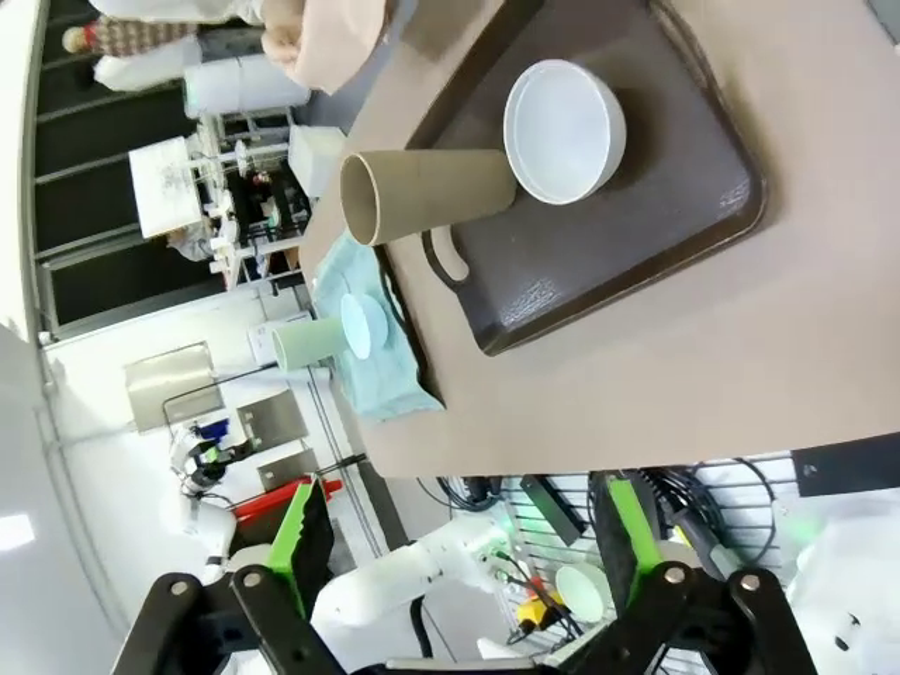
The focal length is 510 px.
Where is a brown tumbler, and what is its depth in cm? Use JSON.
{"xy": [429, 190], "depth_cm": 42.2}
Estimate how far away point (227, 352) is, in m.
3.702
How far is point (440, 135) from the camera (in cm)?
57.9
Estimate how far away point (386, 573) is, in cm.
88.4
